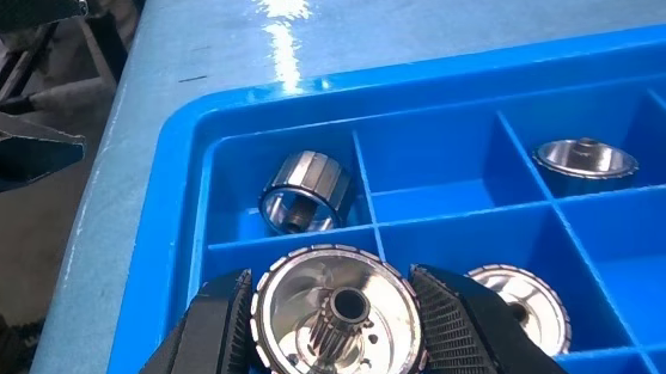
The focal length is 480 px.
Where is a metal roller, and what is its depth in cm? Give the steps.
Location: (335, 312)
Endpoints: (253, 340), (423, 343)
Span in the image = sqrt((423 - 253)^2 + (343 - 340)^2) = 170 px
Actual span ≈ 3.2 cm
Depth = focal length * actual span / span in the image = 480 * 3.2 / 170 = 9.0 cm
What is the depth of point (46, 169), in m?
0.122
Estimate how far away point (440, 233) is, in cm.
15.1
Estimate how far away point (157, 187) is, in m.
0.153
